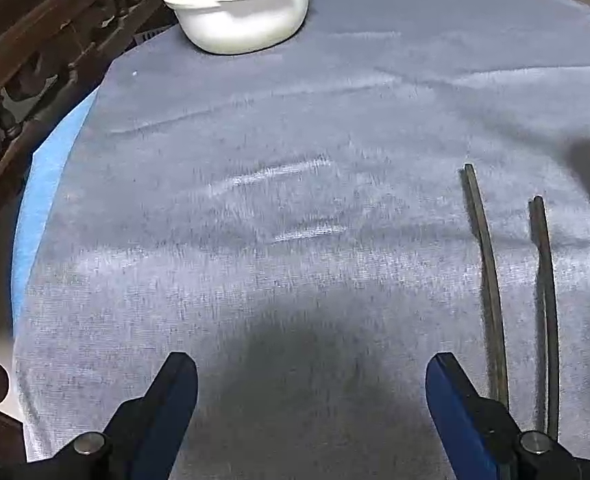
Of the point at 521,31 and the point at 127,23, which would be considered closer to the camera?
the point at 521,31

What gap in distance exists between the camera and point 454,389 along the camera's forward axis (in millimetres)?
93

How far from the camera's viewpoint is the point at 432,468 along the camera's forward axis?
173mm

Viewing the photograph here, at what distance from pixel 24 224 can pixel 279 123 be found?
9.69 inches

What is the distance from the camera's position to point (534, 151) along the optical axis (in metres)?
0.298

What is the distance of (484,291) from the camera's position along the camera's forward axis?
229 millimetres

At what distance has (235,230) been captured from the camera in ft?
0.931

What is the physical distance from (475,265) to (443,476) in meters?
0.127

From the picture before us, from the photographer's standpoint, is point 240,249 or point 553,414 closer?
point 553,414

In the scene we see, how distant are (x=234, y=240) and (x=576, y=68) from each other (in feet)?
1.403

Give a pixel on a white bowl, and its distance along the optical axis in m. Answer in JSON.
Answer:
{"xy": [241, 14], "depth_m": 0.401}

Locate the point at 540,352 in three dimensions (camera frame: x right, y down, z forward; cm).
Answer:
(13.6, 6.2, 19.9)

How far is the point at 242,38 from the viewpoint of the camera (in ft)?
1.417

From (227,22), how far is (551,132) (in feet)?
1.128

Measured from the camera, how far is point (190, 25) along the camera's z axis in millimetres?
429

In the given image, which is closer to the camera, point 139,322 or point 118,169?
point 139,322

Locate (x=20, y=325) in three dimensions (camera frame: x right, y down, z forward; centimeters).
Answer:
(-19.9, 6.0, 25.3)

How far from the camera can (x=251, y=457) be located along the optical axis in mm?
188
